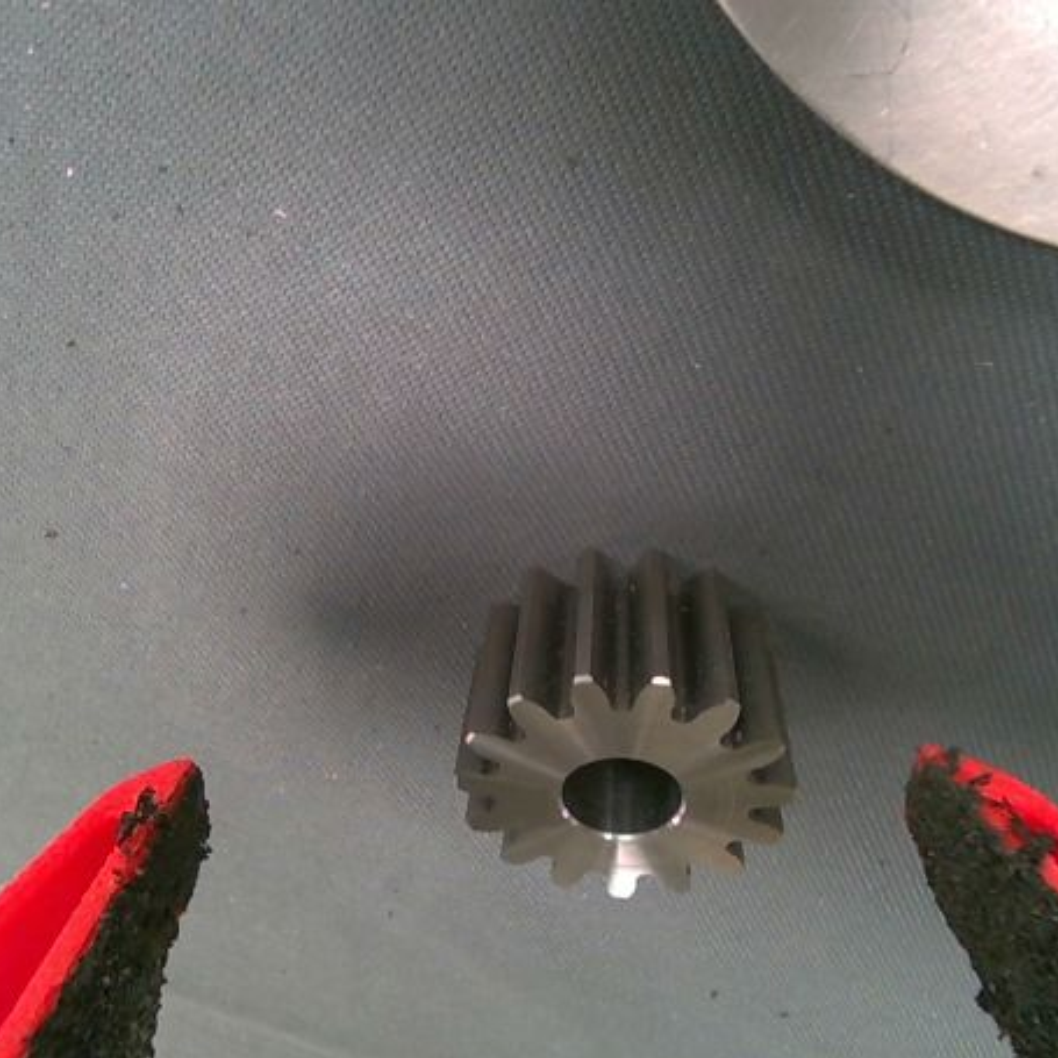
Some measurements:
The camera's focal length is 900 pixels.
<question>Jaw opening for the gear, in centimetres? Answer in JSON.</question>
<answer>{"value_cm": 3.9}</answer>
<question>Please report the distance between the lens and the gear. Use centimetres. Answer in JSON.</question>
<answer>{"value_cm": 10.5}</answer>
